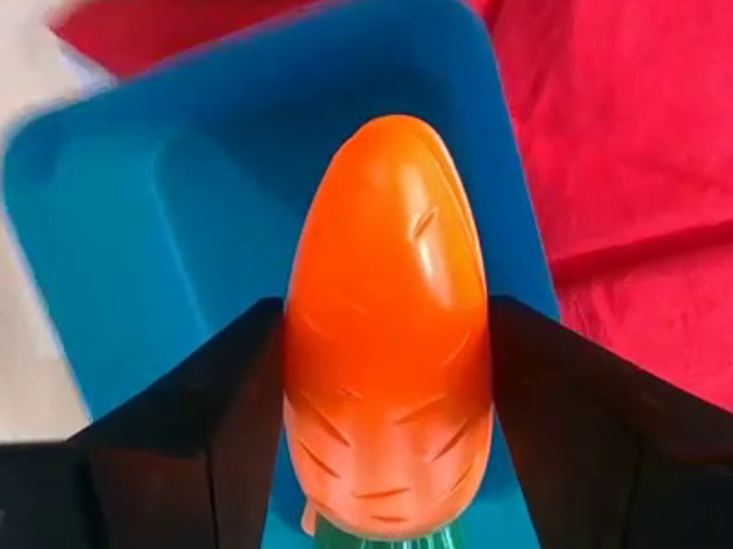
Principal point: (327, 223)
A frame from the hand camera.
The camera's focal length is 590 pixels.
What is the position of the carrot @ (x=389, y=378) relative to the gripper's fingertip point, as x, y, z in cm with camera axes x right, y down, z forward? (-0.3, 0.5, -2.2)
